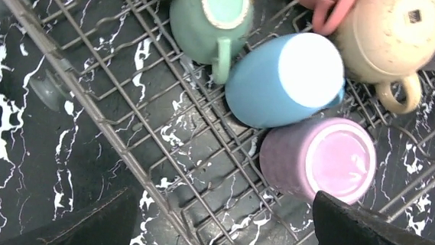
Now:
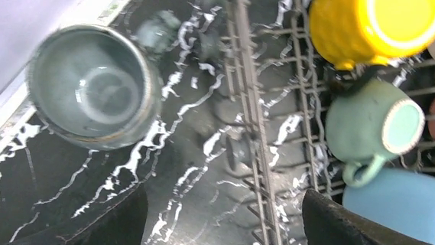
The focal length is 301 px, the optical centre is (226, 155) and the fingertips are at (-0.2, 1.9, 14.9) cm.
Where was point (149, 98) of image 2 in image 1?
out of view
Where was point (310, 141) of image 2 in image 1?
[166, 58]
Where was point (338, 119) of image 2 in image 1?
[175, 22]
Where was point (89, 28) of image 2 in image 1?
out of view
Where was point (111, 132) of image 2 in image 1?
out of view
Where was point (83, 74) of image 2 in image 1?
out of view
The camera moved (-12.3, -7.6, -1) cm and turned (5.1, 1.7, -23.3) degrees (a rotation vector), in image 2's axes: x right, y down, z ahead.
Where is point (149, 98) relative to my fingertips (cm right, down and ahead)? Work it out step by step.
In image 1: out of view, so can't triangulate
Depth: about 21.4 cm
Right of the camera = (x - centre x) * depth / focal length = (149 - 226) * 21.4 / 301 = -5.5 cm
Down from the camera = (y - centre y) * depth / focal length = (98 - 155) * 21.4 / 301 = -4.1 cm
From the fingertips = (right, down, depth) - fingertips = (-5.5, -4.1, 21.4) - (-0.2, 1.9, 14.9) = (-5.3, -6.0, 6.5) cm
Is that point where the fingertips would close? no
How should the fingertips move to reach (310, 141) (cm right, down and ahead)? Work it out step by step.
In image 1: (166, 58)
Lens distortion: small
Without the rotation = (166, 58) rotated by (-5.1, -1.7, 23.3) degrees = (196, 69)
Shift in x = 196 - 310 = -114 px
Pixels from centre = 196 - 226 = -30 px
Depth = (focal length * move right - pixels from centre * move ahead) / shift = (301 * (-12.3) - (-30) * (-1)) / (-114) = (-3702.3 - 30) / (-114) = -3732.3 / (-114) = 32.7 cm
Right of the camera = (x - centre x) * depth / focal length = (310 - 226) * 32.7 / 301 = 9.1 cm
Down from the camera = (y - centre y) * depth / focal length = (141 - 155) * 32.7 / 301 = -1.5 cm
From the fingertips = (right, down, depth) - fingertips = (9.1, -1.5, 32.7) - (-0.2, 1.9, 14.9) = (9.3, -3.4, 17.8) cm
Is that point where the fingertips would close? no
